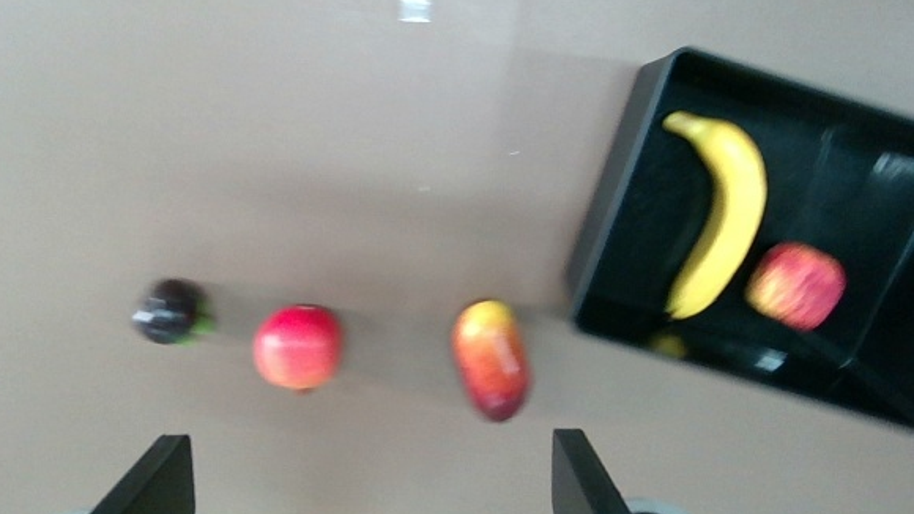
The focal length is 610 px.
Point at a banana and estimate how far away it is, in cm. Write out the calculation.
Position in the image: (720, 213)
Opposite edges: (714, 118), (717, 296)
Size in the image = sqrt((717 - 714)^2 + (296 - 118)^2) = 178 px
Actual size ≈ 16.2 cm
Depth = focal length * actual size / size in the image = 610 * 16.2 / 178 = 55.5 cm
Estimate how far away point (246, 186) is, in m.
0.590
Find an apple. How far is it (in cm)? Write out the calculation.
Position in the image: (796, 287)
Opposite edges: (778, 320), (816, 249)
Size in the image = sqrt((816 - 778)^2 + (320 - 249)^2) = 81 px
Actual size ≈ 7.1 cm
Depth = focal length * actual size / size in the image = 610 * 7.1 / 81 = 53.5 cm
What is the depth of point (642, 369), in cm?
61.5
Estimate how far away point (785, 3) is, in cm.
52.9
